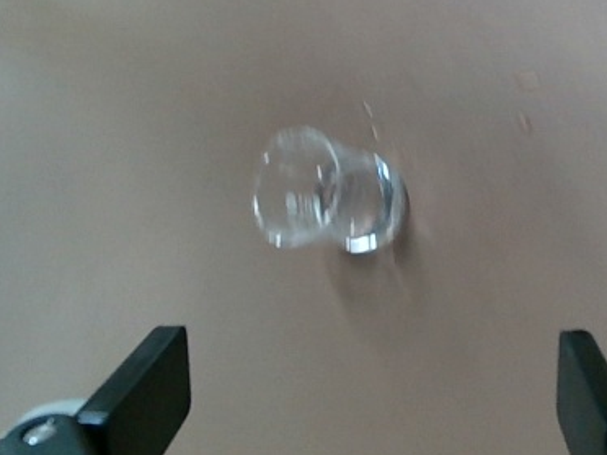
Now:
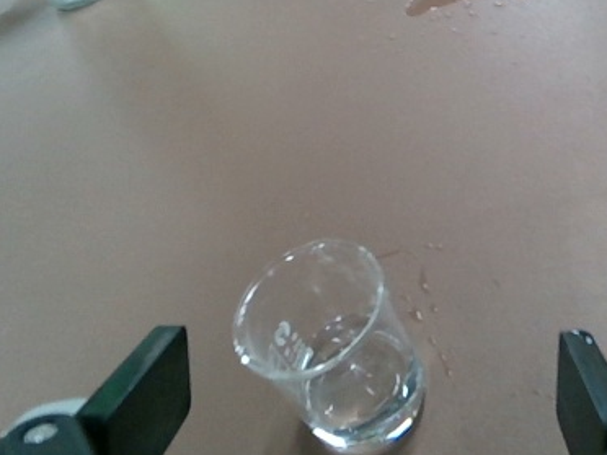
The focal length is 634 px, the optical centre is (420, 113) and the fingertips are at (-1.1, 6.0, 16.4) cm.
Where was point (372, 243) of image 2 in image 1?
[316, 98]
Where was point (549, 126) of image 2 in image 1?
out of view
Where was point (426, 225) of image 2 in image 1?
[347, 65]
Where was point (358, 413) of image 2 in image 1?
[369, 219]
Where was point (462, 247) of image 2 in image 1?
[380, 68]
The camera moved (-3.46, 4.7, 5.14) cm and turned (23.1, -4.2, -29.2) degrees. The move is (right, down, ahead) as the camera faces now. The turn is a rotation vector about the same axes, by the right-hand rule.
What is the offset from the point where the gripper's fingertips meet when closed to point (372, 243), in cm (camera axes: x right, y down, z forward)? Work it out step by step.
Same point in image 1: (316, 98)
Lens distortion: small
Without the rotation = (316, 98) rotated by (-23.1, 4.2, 29.2) degrees = (312, 311)
Disparity in y = 311 - 243 = 68 px
Pixels from centre = 311 - 113 = 198 px
Depth = (focal length * move down - pixels from centre * move ahead) / disparity = (634 * 4.7 - 198 * 5.14) / 68 = (2979.8 - 1017.72) / 68 = 1962.08 / 68 = 28.9 cm
Right of the camera = (x - centre x) * depth / focal length = (372 - 420) * 28.9 / 634 = -2.2 cm
Down from the camera = (y - centre y) * depth / focal length = (243 - 113) * 28.9 / 634 = 5.9 cm
Offset = (right, down, depth) - fingertips = (-2.2, 5.9, 28.9) - (-1.1, 6.0, 16.4) = (-1.1, -0.1, 12.5) cm
Would the fingertips close on that exact spot? no
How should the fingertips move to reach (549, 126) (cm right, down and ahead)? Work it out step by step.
Same point in image 1: out of view, so can't triangulate
Estimated depth: about 31.1 cm
Right of the camera = (x - centre x) * depth / focal length = (549 - 420) * 31.1 / 634 = 6.3 cm
Down from the camera = (y - centre y) * depth / focal length = (126 - 113) * 31.1 / 634 = 0.6 cm
Offset = (right, down, depth) - fingertips = (6.3, 0.6, 31.1) - (-1.1, 6.0, 16.4) = (7.4, -5.4, 14.7) cm
Would the fingertips close on that exact spot? no
